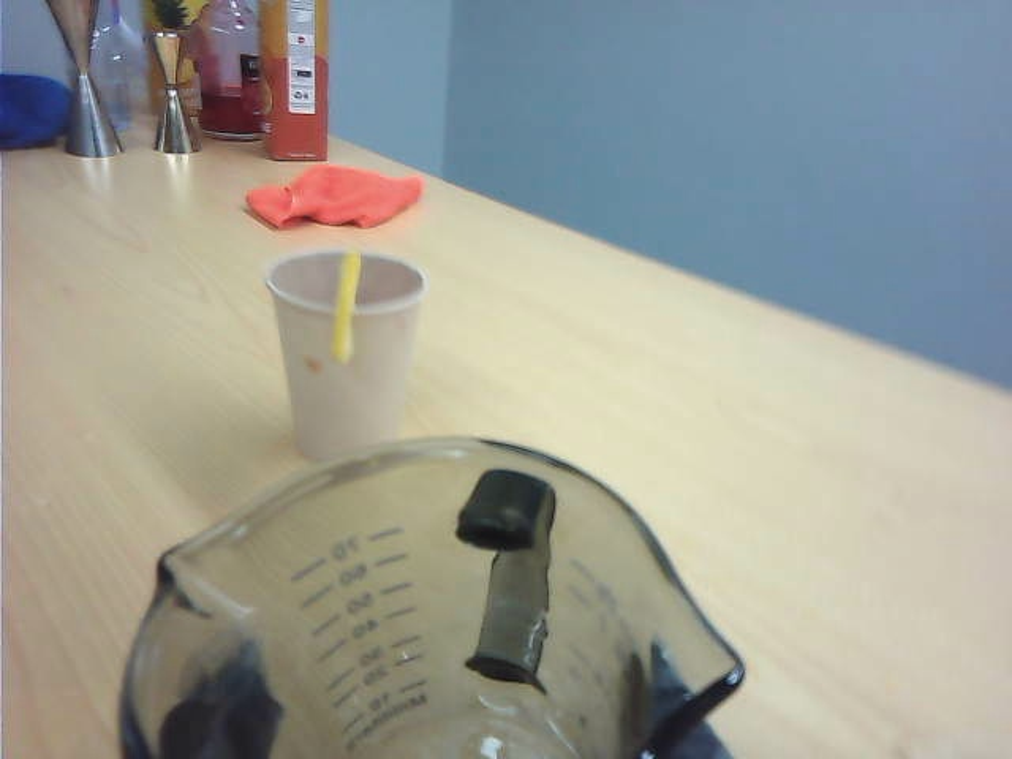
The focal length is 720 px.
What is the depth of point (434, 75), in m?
2.39
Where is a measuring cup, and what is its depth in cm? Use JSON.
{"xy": [427, 660], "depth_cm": 10.5}
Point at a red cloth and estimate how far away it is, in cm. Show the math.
Pixel: (328, 193)
Edges: (247, 196), (418, 196)
Size in pixels = 418 − 247 = 171 px
True size ≈ 17.1 cm
Depth = focal length × true size / size in pixels = 720 × 17.1 / 171 = 72.0 cm
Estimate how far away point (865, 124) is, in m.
1.42
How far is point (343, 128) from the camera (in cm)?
225.4
